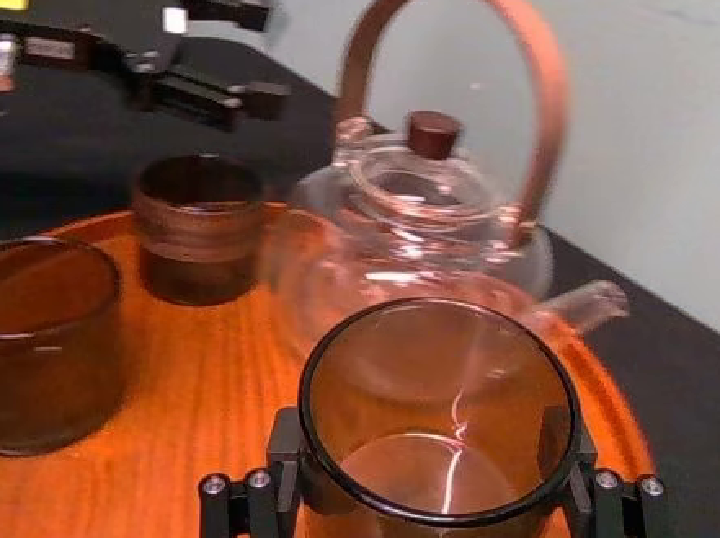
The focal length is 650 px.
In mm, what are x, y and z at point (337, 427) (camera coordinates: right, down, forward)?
(-6, 46, 189)

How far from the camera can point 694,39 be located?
394 millimetres

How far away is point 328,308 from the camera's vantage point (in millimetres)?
299

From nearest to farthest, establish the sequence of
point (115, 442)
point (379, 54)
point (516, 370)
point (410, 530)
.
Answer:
point (410, 530)
point (516, 370)
point (115, 442)
point (379, 54)

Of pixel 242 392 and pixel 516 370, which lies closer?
pixel 516 370

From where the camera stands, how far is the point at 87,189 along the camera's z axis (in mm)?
452

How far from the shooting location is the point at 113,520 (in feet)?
0.79

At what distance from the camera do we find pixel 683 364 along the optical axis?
369 mm

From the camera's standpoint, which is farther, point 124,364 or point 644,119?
point 644,119

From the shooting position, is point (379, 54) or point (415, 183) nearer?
point (415, 183)

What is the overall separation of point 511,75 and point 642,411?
0.993 feet

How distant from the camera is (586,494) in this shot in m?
0.15

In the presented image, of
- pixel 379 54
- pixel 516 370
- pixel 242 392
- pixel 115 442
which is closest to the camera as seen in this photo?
pixel 516 370

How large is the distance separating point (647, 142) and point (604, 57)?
0.07 m

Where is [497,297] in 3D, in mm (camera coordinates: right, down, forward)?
(61, 13, 283)

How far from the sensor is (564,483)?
6.11 inches

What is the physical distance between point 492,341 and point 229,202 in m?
0.24

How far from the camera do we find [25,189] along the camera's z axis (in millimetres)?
441

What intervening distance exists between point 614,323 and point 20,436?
0.32 metres

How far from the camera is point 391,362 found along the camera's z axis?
0.19 m

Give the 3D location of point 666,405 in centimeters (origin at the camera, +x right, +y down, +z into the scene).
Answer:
(16.4, 7.3, 33.6)

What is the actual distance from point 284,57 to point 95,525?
0.66 metres

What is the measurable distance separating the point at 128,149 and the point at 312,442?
0.42 m
